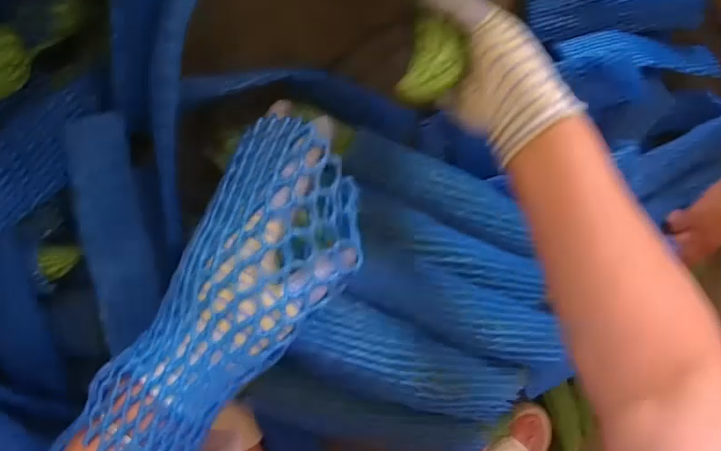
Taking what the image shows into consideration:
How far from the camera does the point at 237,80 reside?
434 mm

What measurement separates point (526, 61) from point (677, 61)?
34.8 cm

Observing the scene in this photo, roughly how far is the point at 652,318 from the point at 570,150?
0.364ft

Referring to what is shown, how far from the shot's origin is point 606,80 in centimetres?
49.8

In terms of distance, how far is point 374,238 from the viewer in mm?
443

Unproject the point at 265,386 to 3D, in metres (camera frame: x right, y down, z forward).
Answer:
(-0.079, 0.136, 0.452)

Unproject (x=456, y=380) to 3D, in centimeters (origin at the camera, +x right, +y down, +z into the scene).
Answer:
(7.6, 12.4, 42.8)

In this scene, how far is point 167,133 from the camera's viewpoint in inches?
14.50

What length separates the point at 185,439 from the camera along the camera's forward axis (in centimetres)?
27.4

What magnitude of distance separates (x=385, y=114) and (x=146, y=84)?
0.216 metres

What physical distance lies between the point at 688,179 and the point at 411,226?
14.67 inches

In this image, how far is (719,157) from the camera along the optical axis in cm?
58.6

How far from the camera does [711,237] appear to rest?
0.574 metres

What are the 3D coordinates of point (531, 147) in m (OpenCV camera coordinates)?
(0.106, -0.047, 0.334)

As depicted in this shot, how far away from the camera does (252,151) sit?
0.304 meters

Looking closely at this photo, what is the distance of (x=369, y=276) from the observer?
1.395 ft

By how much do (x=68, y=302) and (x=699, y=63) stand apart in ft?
2.299

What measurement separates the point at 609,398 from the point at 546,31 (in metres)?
0.383
